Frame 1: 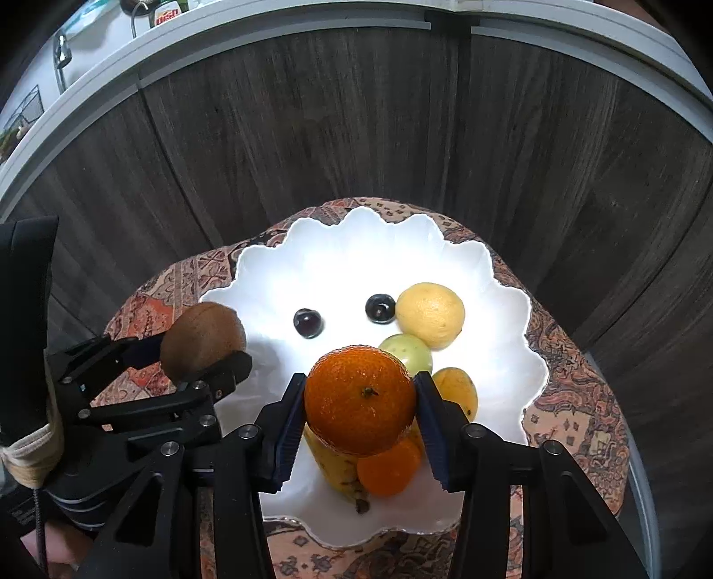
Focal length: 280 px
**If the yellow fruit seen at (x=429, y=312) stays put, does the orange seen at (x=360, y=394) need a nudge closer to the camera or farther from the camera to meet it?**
Farther

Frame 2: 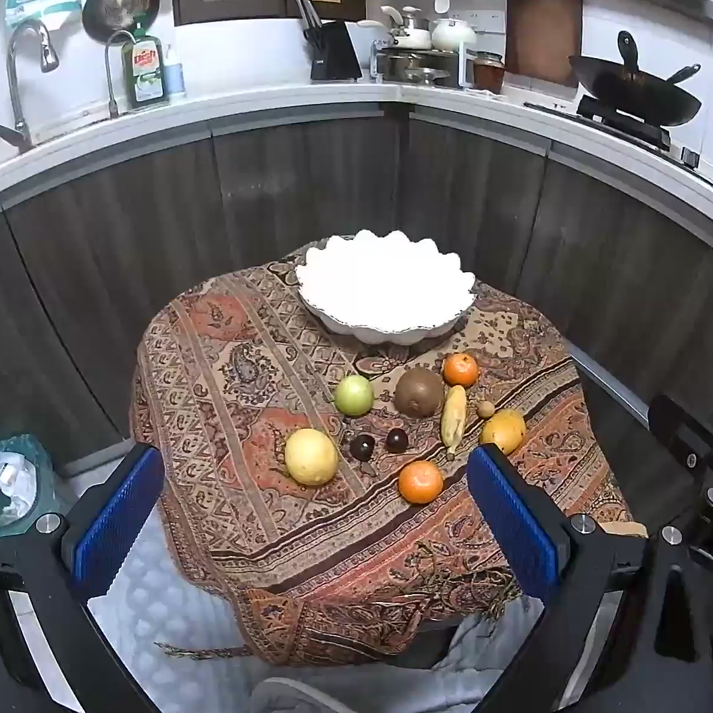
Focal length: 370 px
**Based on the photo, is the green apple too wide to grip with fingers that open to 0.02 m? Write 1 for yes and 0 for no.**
1

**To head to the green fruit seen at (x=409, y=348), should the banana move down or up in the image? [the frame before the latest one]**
Up

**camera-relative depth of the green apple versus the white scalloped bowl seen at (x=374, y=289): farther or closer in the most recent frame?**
Closer

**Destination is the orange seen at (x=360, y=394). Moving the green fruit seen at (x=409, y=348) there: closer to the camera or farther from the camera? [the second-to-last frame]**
Closer

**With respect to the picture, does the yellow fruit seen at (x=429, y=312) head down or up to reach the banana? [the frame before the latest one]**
Down

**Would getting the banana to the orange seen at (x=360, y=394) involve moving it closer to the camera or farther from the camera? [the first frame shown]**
Closer

